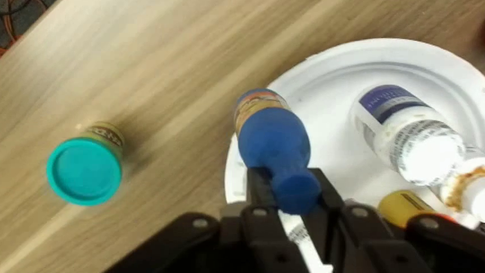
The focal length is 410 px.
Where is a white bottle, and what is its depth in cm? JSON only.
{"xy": [409, 135], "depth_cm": 24.5}
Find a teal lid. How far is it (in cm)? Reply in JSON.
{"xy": [82, 167], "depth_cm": 28.7}
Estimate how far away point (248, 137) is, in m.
0.19
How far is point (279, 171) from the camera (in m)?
0.16
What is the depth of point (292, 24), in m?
0.30
